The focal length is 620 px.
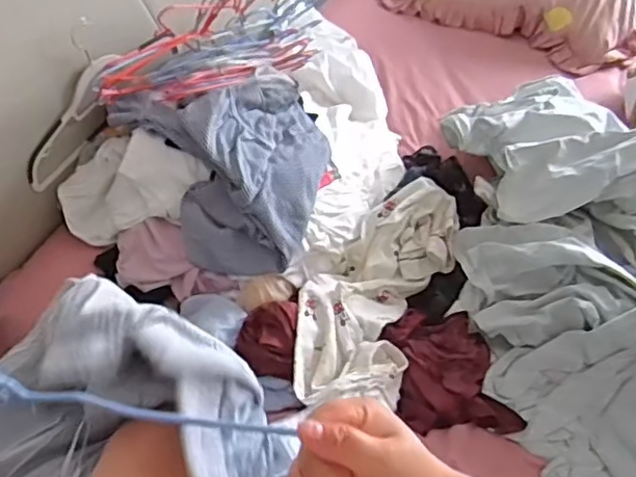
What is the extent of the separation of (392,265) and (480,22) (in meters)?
0.948

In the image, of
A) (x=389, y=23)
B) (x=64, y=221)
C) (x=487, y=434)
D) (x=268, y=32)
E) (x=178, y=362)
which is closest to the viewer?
(x=178, y=362)

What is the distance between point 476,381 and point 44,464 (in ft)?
2.430

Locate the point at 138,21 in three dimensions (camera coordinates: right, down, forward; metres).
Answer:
(-0.319, -0.381, 1.140)

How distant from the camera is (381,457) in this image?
0.372m

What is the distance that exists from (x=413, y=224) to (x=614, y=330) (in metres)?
0.396

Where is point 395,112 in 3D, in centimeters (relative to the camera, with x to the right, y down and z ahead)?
(18.6, -29.8, 153.2)

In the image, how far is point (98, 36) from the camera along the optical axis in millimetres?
1092

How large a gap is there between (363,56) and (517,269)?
0.716 meters

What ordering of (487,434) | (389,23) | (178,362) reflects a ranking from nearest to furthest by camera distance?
(178,362), (487,434), (389,23)

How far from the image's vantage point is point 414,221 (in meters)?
1.194

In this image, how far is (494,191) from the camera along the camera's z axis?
44.85 inches

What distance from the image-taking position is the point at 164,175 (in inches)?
41.60

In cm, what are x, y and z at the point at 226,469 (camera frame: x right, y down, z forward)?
(-6.4, 16.1, 42.1)

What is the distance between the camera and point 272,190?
1.060m

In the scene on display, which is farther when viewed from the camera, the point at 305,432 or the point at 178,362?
the point at 178,362

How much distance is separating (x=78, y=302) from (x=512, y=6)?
159.7cm

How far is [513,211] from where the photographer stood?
111.6cm

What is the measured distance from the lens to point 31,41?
1.017m

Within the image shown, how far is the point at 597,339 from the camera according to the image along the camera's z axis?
99.3 centimetres

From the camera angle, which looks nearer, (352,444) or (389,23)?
(352,444)

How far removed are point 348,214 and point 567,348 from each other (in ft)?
1.464

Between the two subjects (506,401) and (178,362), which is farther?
(506,401)
